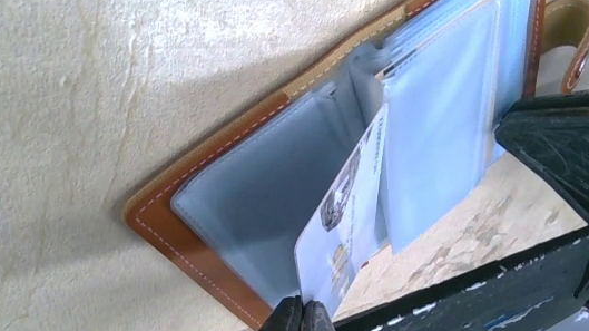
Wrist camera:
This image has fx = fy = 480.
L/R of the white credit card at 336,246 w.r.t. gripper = right
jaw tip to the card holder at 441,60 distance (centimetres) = 8.8
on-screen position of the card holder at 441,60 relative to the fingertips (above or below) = above
